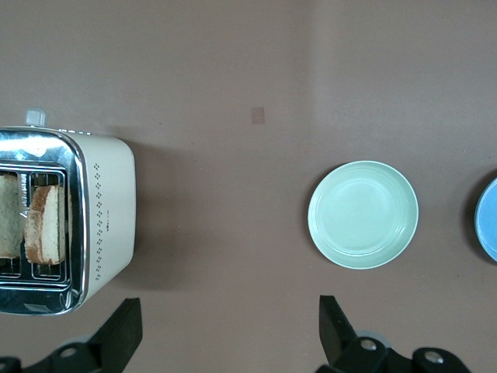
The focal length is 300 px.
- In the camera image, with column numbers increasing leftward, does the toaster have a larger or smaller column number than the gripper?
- larger
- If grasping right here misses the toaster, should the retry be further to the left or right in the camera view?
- left
